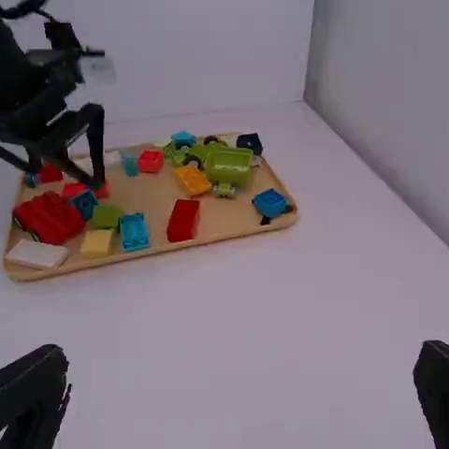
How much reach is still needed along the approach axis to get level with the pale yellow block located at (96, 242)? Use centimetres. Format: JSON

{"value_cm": 32.1}

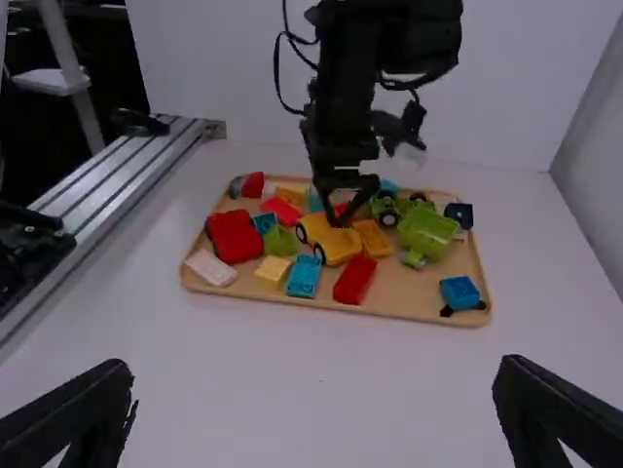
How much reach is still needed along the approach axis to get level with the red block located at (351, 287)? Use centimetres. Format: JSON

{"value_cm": 30.2}

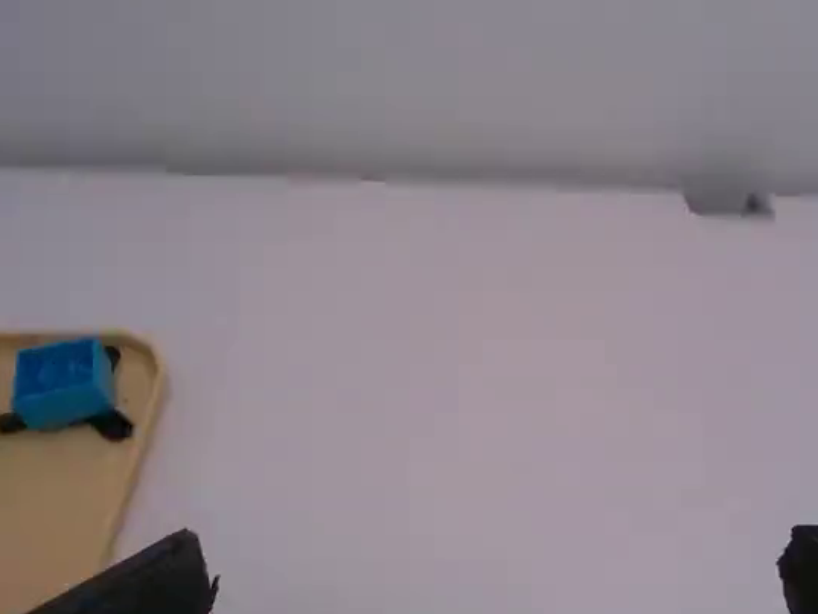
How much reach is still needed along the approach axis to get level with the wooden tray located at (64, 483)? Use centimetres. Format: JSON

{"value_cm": 13.2}

